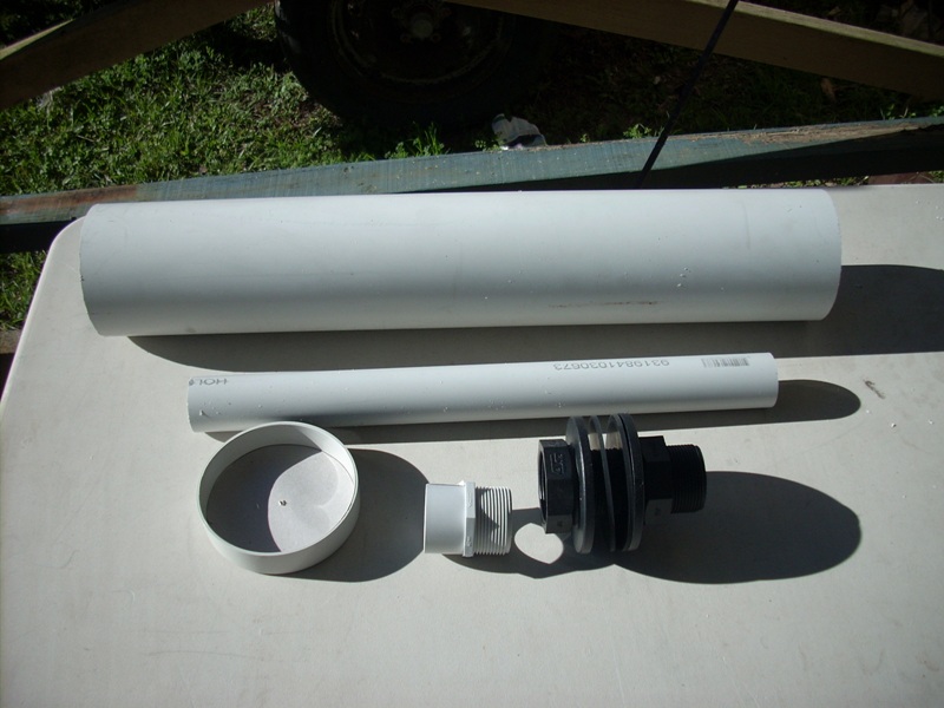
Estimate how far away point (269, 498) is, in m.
0.71
